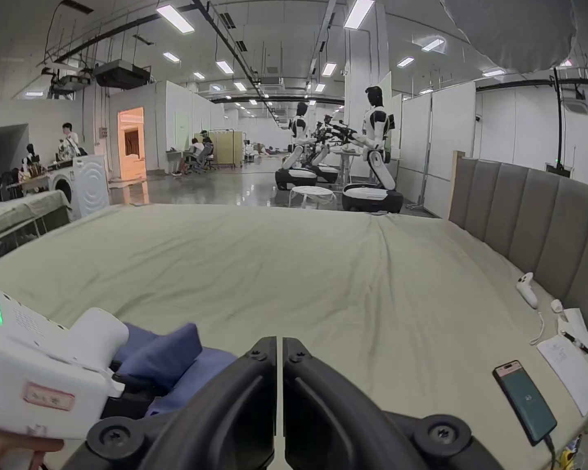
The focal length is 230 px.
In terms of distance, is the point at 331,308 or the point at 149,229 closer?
the point at 331,308

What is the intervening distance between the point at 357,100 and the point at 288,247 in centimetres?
613.8

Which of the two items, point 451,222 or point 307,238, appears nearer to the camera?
point 307,238

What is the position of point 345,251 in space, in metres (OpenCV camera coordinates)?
(0.150, 0.046, 0.670)

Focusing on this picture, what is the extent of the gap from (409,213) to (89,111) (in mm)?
8848

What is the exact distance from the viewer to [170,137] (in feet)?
20.650

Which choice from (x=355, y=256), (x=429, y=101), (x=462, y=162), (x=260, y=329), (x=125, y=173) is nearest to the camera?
(x=260, y=329)

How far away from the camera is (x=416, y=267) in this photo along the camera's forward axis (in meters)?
0.584

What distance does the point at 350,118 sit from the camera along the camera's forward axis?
5553 millimetres

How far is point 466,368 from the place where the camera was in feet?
0.870

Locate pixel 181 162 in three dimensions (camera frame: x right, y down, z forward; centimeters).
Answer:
(-352.1, -231.3, 656.1)

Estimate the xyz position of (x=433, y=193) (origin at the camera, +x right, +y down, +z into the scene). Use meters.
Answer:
(1.991, -0.600, 2.940)

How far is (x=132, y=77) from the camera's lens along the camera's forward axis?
472.3 cm

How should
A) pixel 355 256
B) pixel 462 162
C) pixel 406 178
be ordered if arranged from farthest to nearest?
pixel 406 178, pixel 462 162, pixel 355 256

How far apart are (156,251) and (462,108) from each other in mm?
3204

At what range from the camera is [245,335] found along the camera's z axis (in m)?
0.337

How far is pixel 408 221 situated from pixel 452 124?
234.9cm

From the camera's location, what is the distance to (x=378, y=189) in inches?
101.42

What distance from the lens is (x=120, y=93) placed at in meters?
5.331

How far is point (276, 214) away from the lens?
3.299 ft

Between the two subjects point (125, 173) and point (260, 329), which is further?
point (125, 173)

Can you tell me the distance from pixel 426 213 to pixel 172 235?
10.979 ft

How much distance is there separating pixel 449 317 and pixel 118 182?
775.7cm
